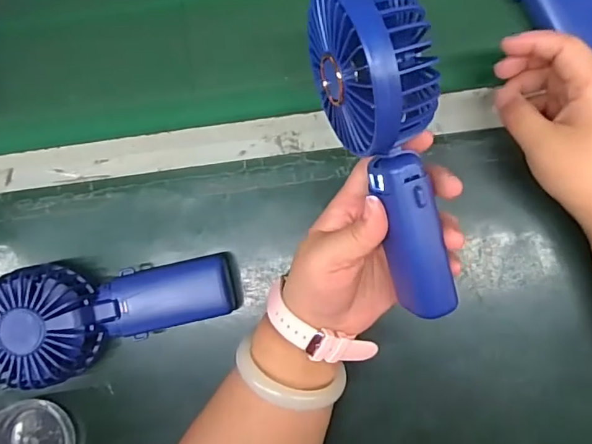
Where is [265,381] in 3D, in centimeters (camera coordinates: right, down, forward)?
(-2.0, 10.2, 31.4)

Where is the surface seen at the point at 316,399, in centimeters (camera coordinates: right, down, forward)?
(1.3, 11.5, 31.8)

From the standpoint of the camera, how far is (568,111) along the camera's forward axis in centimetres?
29.7

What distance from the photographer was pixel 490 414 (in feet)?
1.164

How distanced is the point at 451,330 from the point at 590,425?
0.389 feet

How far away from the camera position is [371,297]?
31.7 cm

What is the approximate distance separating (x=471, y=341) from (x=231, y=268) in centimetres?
18.8

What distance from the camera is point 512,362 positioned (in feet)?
1.163

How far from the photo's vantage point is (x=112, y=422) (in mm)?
385

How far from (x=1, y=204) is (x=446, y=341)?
36.0 centimetres

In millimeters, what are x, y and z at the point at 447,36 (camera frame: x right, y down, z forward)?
(126, -154, 404)

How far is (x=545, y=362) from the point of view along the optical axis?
0.352 metres

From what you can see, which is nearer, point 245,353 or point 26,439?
point 245,353

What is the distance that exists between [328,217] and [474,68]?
0.662 ft

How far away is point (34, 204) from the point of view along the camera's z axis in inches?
15.46

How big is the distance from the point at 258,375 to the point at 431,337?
13.1 cm

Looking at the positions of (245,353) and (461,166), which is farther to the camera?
(461,166)

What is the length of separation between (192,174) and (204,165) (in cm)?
1.2

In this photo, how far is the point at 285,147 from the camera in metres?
0.383

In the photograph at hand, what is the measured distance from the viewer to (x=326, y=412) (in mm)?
331

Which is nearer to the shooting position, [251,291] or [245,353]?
[245,353]
